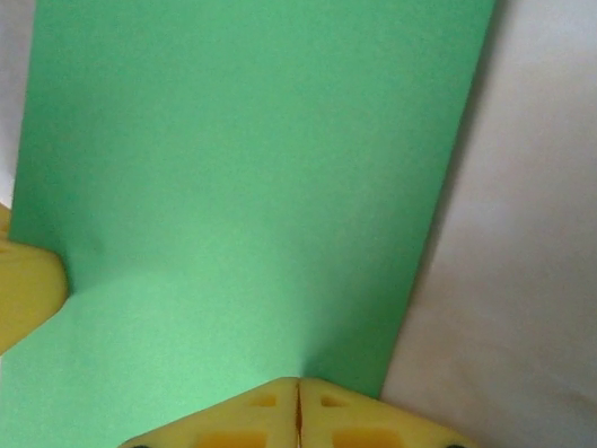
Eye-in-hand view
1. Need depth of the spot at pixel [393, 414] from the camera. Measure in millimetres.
It's about 73 millimetres away.
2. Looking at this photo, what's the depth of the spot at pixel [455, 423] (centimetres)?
About 7.2 centimetres.
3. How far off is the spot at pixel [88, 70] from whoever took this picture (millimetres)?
Looks like 97 millimetres.
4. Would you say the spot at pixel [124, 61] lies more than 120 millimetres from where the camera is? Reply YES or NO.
NO.
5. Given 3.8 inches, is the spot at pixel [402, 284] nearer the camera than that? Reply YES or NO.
YES.
